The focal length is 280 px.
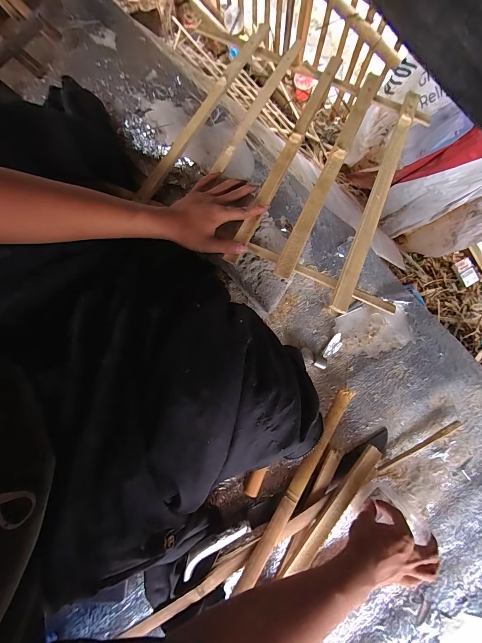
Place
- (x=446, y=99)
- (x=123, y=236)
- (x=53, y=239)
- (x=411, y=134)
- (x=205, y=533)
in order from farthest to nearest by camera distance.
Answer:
1. (x=411, y=134)
2. (x=446, y=99)
3. (x=205, y=533)
4. (x=123, y=236)
5. (x=53, y=239)

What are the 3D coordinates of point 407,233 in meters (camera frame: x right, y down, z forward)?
(0.654, -0.346, 1.107)

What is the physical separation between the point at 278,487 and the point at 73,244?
504 mm

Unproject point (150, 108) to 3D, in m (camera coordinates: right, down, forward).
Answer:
(-0.187, -0.442, 0.584)

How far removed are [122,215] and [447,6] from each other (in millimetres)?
774

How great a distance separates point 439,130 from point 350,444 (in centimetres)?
84.5

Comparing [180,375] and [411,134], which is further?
[411,134]

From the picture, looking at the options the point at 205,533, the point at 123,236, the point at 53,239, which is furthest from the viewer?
the point at 205,533

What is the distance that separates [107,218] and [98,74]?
48.5 centimetres

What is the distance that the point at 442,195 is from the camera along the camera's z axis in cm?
82.6

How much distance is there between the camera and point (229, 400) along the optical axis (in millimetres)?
289

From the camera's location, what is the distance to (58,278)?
392 mm

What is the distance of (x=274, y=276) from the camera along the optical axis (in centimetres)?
46.4

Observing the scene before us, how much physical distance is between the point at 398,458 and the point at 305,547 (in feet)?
0.70

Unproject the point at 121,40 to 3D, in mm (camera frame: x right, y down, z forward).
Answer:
(-279, -654, 654)

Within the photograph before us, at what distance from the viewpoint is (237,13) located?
134.5 centimetres

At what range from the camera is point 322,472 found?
1.573 feet

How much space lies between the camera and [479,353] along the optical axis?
101.3cm

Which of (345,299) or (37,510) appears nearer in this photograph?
(37,510)

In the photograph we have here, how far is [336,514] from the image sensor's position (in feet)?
1.49

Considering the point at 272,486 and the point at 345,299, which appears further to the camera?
the point at 272,486

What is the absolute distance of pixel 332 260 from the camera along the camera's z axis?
57.3cm

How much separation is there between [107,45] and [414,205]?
0.95 m
